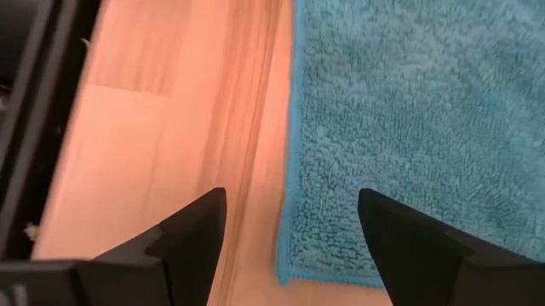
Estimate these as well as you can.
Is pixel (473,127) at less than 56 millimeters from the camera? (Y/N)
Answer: N.
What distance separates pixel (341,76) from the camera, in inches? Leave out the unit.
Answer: 5
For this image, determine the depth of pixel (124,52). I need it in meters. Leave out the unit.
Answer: 0.14
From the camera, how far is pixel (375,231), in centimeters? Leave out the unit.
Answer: 9
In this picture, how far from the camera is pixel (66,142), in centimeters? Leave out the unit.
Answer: 13
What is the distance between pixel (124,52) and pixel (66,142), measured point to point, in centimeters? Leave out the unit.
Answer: 5
